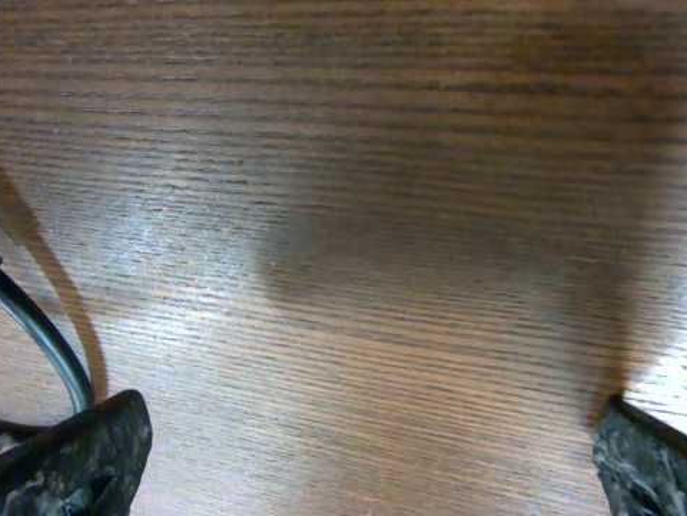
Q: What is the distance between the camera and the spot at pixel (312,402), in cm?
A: 11.9 cm
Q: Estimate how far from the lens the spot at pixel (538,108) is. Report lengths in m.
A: 0.067 m
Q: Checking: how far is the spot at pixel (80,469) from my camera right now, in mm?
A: 74 mm
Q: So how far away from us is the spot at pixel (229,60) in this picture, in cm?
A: 7.9 cm
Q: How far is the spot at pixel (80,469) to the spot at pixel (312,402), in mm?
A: 56 mm
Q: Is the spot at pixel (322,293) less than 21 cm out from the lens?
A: yep
